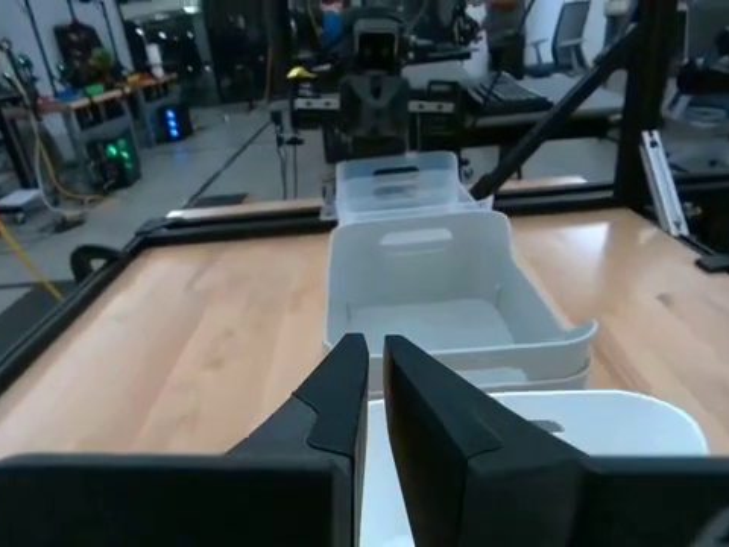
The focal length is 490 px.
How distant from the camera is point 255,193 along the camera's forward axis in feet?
12.145

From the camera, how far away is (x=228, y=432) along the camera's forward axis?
14.67 inches

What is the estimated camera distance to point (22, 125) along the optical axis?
12.042ft

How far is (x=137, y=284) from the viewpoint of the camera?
2.068ft

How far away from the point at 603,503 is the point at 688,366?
0.449 m

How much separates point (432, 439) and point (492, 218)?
13.82 inches

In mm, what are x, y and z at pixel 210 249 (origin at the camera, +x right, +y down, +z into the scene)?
(-229, -35, 716)

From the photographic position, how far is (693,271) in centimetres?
55.0

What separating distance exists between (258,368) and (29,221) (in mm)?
4050

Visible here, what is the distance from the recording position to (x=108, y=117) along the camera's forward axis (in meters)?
4.393

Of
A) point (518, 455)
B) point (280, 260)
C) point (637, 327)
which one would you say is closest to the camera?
point (518, 455)

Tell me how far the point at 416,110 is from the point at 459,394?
19.82 inches

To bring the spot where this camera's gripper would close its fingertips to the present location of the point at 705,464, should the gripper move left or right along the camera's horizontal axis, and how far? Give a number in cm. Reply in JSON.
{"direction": "right", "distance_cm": 2.4}

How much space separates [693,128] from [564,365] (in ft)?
13.266

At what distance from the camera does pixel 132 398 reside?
1.367 feet

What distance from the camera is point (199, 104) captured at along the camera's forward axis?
4.791 meters

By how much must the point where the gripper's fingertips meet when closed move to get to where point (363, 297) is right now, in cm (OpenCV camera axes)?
(-0.3, 0.0, 31.6)

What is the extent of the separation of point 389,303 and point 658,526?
0.396 meters

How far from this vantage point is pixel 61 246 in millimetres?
3079

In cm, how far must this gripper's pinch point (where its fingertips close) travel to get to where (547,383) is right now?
16.3

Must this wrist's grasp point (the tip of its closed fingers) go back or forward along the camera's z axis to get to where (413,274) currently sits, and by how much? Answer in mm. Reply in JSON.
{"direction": "forward", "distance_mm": 315}

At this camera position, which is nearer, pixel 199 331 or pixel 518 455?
pixel 518 455

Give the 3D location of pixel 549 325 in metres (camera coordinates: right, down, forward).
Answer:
(0.116, 0.033, 0.319)

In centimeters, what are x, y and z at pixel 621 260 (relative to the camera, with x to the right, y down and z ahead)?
(29.5, -1.5, 58.8)

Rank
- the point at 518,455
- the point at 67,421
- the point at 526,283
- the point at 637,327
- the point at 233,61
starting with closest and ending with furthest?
the point at 518,455
the point at 526,283
the point at 67,421
the point at 637,327
the point at 233,61

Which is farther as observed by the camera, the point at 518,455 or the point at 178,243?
the point at 178,243
